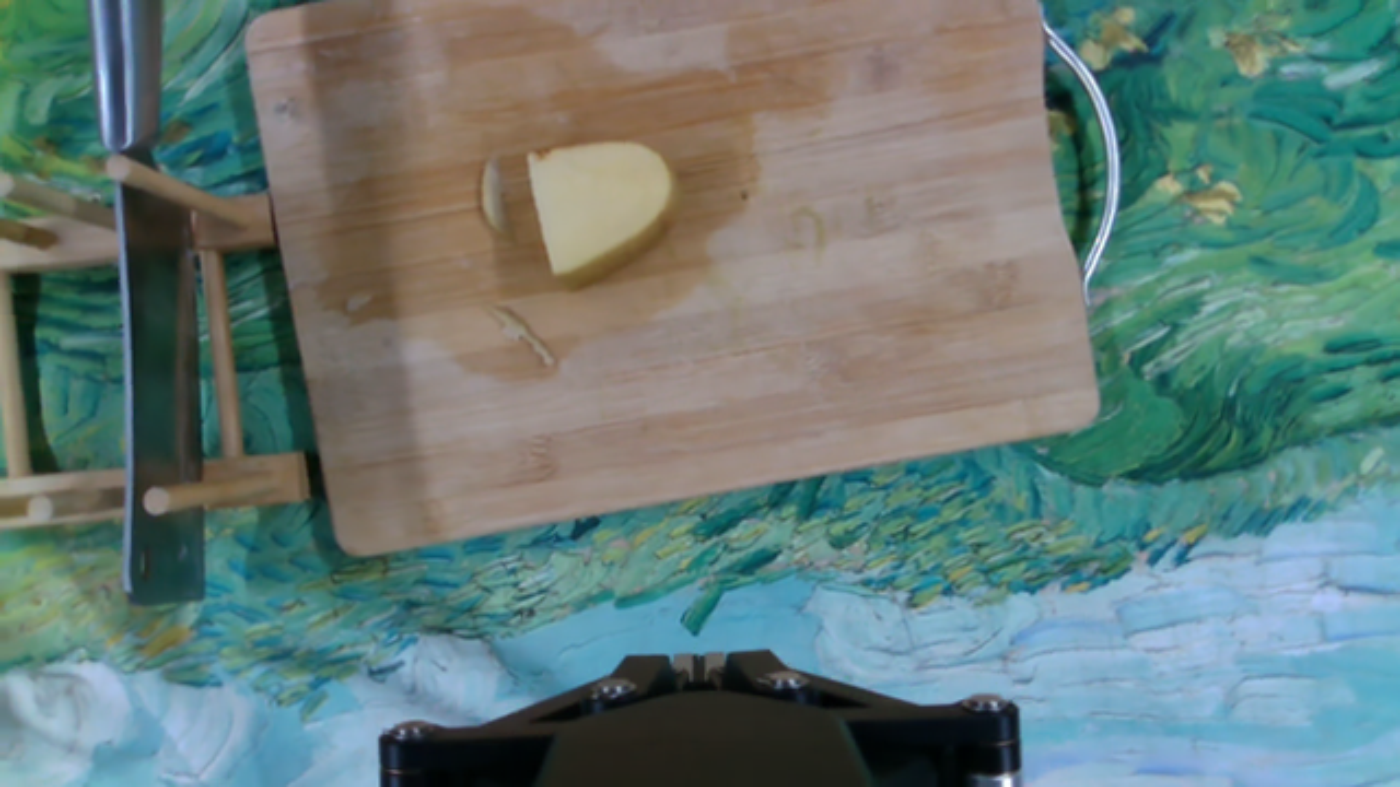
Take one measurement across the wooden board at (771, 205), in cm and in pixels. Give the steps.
Physical size ≈ 32.6 cm
Edges: (292, 288), (1049, 157)
Apparent size = √((1049 − 292)² + (288 − 157)²) = 768 px
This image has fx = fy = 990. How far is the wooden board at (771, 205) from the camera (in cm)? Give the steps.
Depth = focal length × physical size / apparent size = 990 × 32.6 / 768 = 42.0 cm
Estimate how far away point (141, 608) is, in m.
0.443
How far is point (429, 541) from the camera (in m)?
0.427
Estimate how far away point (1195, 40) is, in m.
0.433
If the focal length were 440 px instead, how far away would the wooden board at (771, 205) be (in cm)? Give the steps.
Depth = focal length × physical size / apparent size = 440 × 32.6 / 768 = 18.7 cm
